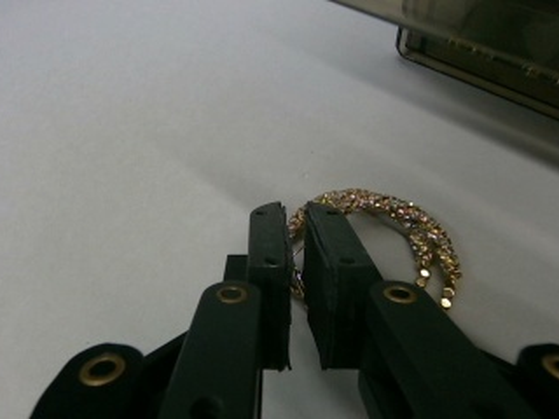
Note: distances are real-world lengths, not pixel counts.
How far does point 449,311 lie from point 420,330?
0.179 ft

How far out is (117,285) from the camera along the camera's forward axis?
119 mm

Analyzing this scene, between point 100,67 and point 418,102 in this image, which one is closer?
point 418,102

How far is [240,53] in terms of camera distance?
16.5 cm

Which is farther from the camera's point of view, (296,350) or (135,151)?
(135,151)

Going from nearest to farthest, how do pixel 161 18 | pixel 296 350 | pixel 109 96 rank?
pixel 296 350
pixel 109 96
pixel 161 18

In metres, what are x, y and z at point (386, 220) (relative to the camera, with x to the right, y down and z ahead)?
(0.033, 0.003, 0.118)

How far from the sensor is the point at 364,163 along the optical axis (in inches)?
5.10

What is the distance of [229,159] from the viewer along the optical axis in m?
0.138

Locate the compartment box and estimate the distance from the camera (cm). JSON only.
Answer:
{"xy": [521, 70], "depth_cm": 12.3}

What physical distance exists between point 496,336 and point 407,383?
6.2 centimetres

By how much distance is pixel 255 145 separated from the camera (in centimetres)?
13.9

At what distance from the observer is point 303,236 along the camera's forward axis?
10.1cm

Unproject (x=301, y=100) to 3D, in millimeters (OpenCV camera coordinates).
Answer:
(8, -42, 147)

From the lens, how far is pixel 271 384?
100 millimetres

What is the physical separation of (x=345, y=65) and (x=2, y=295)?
151 millimetres

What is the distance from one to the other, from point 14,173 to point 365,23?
0.159 m

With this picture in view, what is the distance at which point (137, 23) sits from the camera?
187 mm
